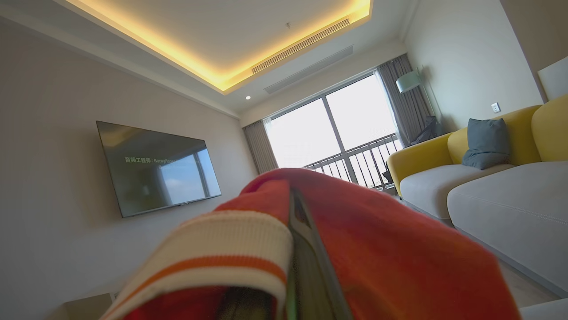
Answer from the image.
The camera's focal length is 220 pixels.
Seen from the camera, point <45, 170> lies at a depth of 1.21 m.
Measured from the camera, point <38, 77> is 1.36 m away.
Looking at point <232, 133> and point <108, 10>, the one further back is point <232, 133>.
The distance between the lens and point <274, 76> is 3.16 m.
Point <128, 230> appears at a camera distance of 1.50 m.
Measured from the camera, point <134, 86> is 2.09 m away.
